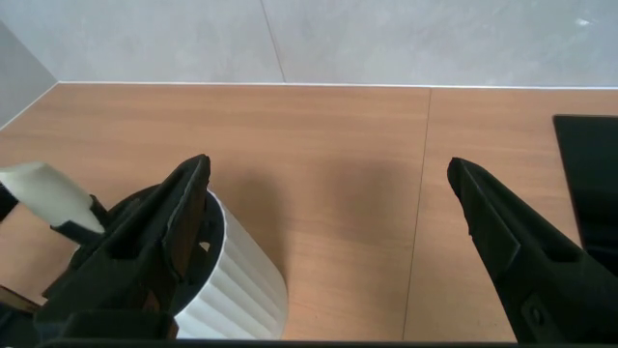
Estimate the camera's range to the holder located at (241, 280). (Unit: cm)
28.7 cm
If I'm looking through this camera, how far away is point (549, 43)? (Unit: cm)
53.8 cm
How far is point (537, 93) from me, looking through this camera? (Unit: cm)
59.1 cm
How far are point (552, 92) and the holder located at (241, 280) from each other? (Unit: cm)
64.7 cm
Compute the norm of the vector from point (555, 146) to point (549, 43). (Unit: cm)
18.3 cm
